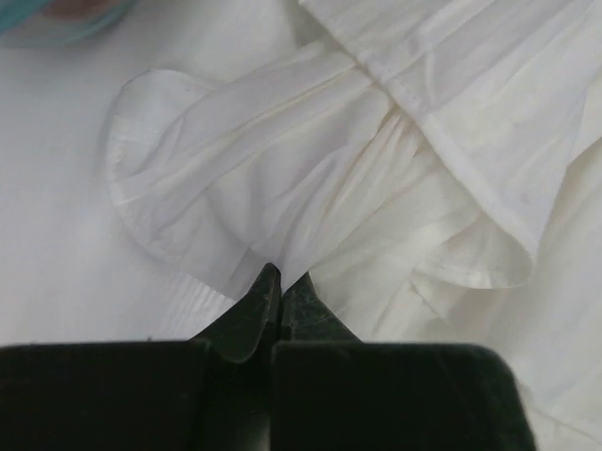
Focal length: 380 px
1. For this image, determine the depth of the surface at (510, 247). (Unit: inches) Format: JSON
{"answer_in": 6.5}
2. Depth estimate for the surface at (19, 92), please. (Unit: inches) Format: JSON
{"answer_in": 6.5}
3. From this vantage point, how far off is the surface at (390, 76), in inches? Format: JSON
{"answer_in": 6.0}
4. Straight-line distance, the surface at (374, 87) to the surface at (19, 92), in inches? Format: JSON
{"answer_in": 6.0}
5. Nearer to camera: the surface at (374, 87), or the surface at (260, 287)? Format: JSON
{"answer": "surface at (260, 287)"}
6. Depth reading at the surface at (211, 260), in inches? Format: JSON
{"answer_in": 6.6}
